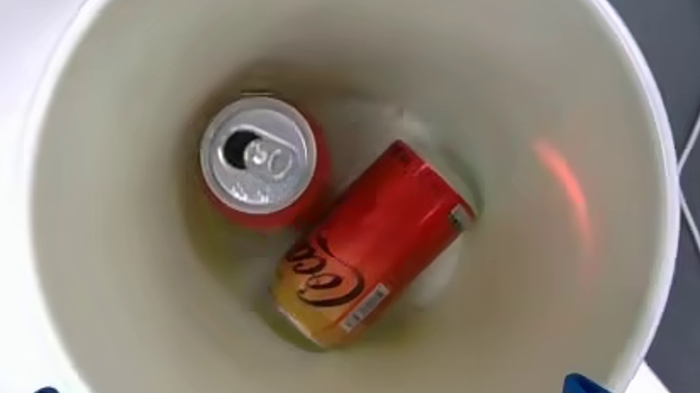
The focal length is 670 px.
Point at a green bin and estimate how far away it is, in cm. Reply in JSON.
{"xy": [341, 2], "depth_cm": 27.8}
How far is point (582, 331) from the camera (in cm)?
22.7
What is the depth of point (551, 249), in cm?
27.3
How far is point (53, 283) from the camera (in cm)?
22.0
